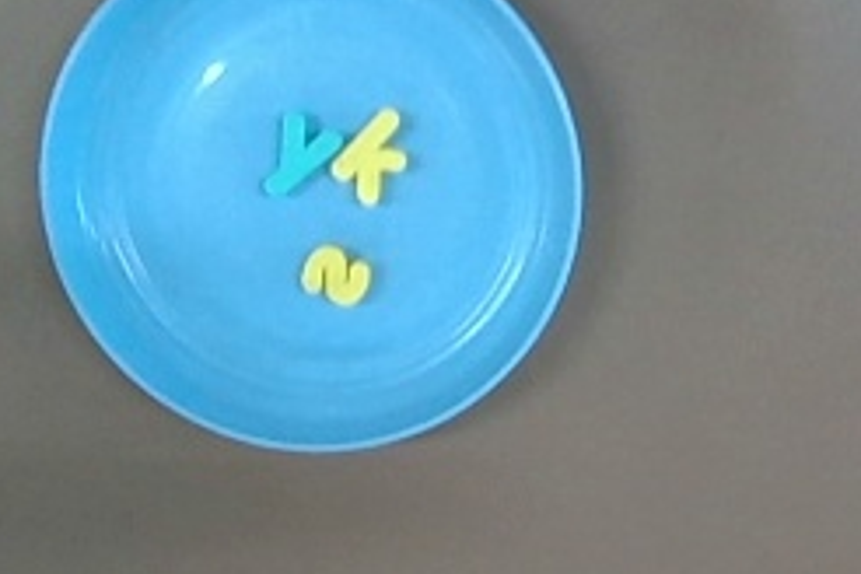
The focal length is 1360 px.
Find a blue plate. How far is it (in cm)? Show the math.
Position in the image: (148, 257)
Opposite edges: (40, 183), (582, 183)
Apparent size = 582 - 40 = 542 px
Physical size ~ 19.7 cm
Depth = focal length * physical size / apparent size = 1360 * 19.7 / 542 = 49.4 cm
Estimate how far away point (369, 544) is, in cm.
54.5
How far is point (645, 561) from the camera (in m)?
0.55
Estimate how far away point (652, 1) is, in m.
0.51
